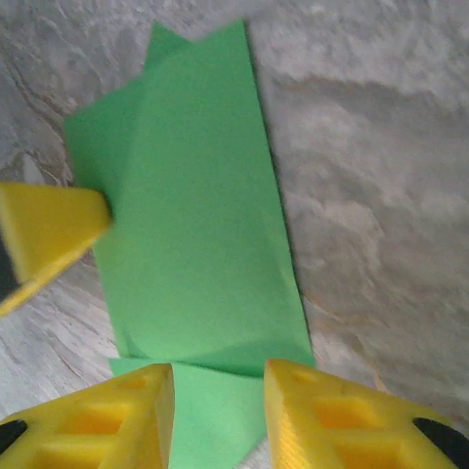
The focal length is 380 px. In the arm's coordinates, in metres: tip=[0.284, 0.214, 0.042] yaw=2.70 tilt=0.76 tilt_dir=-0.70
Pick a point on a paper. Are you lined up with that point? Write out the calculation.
Paper: at (194, 225)
Going straight down, the gripper lands at: (281, 335)
Error right in the picture: about -0.032 m
Error up in the picture: about 0.029 m
Picture right, in the arm's axes = (cos(yaw), sin(yaw)) = (cos(2.70), sin(2.70)) = (-0.904, 0.427)
Picture up, in the arm's axes = (-sin(yaw), cos(yaw)) = (-0.427, -0.904)
Move = error right * picture right + error up * picture up = -0.032 * (-0.904, 0.427) + 0.029 * (-0.427, -0.904) = (0.017, -0.040) m
Goal = tip + move = (0.284, 0.214) + (0.017, -0.040) = (0.301, 0.174) m
Distance to move = sqrt(0.017^2 + (-0.040)^2) = 0.043 m
Lined up (within 0.02 m)? 0.043 >= 0.02, so no
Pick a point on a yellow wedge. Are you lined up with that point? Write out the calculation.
Yellow wedge: at (48, 234)
Going straight down, the gripper lands at: (281, 335)
Error right in the picture: about -0.071 m
Error up in the picture: about 0.026 m
Picture right, in the arm's axes = (cos(yaw), sin(yaw)) = (cos(2.70), sin(2.70)) = (-0.904, 0.427)
Picture up, in the arm's axes = (-sin(yaw), cos(yaw)) = (-0.427, -0.904)
Move = error right * picture right + error up * picture up = -0.071 * (-0.904, 0.427) + 0.026 * (-0.427, -0.904) = (0.053, -0.054) m
Goal = tip + move = (0.284, 0.214) + (0.053, -0.054) = (0.337, 0.160) m
Distance to move = sqrt(0.053^2 + (-0.054)^2) = 0.076 m
Lined up (within 0.02 m)? 0.076 >= 0.02, so no
